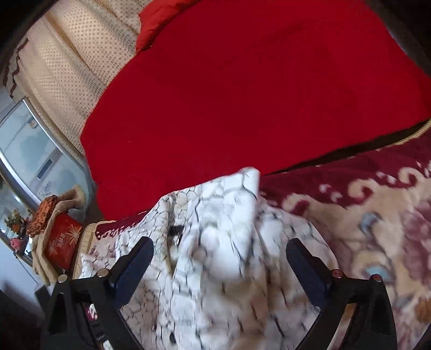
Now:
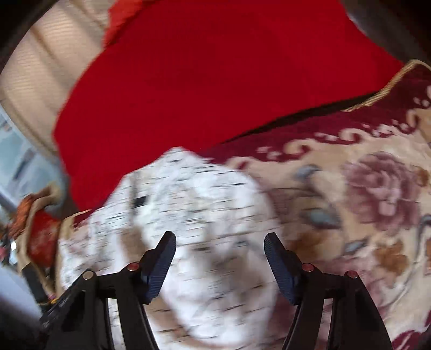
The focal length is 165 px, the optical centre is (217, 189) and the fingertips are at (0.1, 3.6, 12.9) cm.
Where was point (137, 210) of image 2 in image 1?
[171, 239]
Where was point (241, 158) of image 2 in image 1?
[301, 197]
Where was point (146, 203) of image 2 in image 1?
[180, 233]
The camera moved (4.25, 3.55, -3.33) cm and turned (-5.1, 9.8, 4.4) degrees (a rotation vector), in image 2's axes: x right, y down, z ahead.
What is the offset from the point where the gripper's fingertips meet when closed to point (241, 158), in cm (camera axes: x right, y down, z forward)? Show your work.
In image 1: (301, 197)
Lens distortion: too large to triangulate
Depth ≈ 27.9 cm
Right of the camera = (x − centre x) × depth / focal length = (241 − 217) × 27.9 / 165 = 4.1 cm
Down from the camera = (y − centre y) × depth / focal length = (158 − 189) × 27.9 / 165 = -5.2 cm
From the fingertips = (right, down, depth) − fingertips = (4.1, -5.2, 27.9) − (0.1, 3.6, 12.9) = (4.0, -8.8, 15.0) cm
Between the fingers? no
